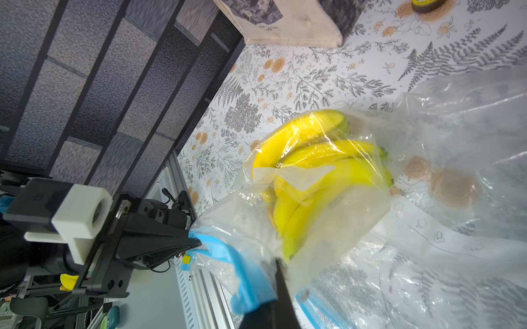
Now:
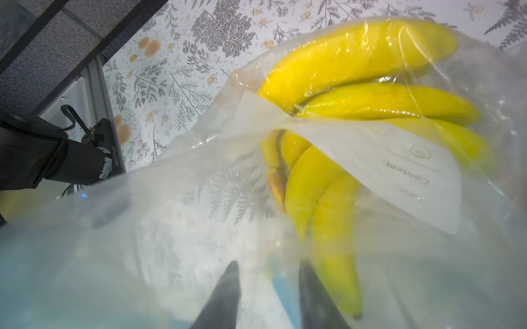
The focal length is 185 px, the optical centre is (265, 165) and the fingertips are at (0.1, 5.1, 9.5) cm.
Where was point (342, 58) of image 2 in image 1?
[292, 136]
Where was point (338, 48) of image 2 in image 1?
[288, 132]
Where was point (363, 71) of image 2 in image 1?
[305, 140]
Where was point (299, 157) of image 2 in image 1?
[282, 190]
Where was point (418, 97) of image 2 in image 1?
[337, 147]
